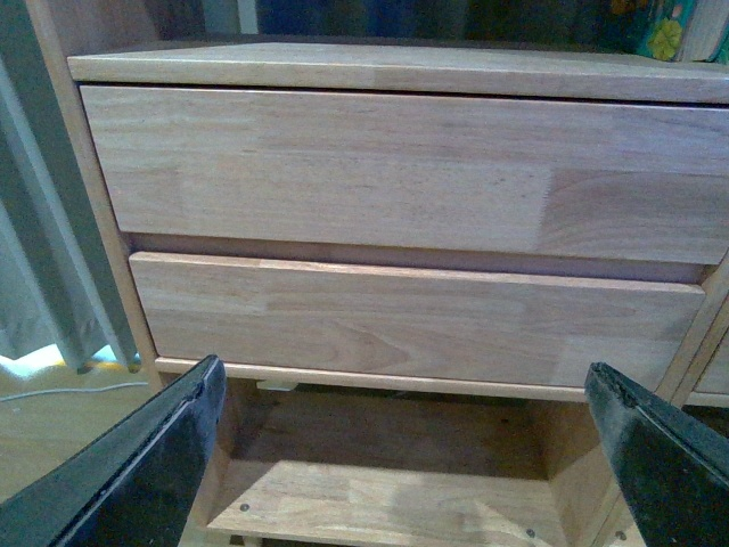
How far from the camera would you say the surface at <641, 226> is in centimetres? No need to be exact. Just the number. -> 38
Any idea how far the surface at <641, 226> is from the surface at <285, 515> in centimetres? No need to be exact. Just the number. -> 62
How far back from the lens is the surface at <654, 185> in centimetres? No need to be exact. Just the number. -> 36
